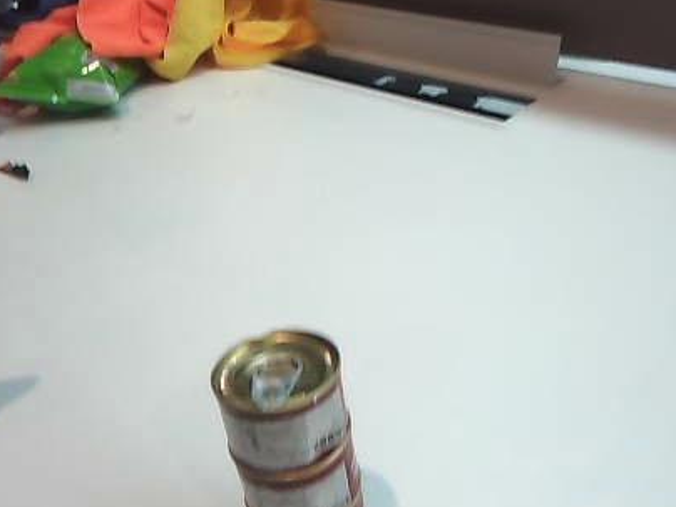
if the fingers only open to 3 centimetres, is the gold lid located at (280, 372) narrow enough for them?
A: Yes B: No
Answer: B
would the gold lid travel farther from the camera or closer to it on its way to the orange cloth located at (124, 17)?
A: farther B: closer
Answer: A
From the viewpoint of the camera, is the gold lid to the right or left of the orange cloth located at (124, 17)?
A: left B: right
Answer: B
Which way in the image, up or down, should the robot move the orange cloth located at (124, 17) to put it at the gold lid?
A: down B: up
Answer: A
